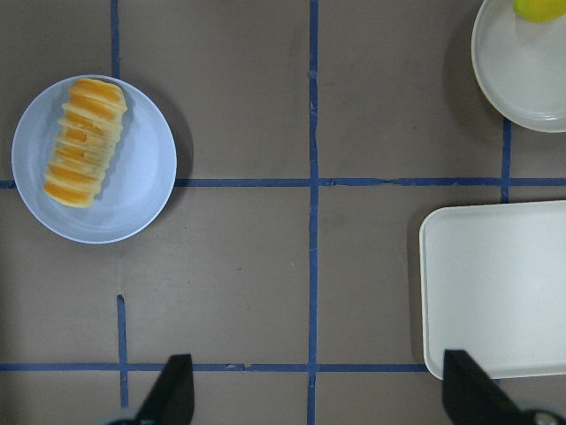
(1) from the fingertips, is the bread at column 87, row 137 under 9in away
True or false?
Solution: false
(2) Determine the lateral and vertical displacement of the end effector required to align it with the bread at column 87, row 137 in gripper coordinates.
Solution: left 9.4in and up 4.3in
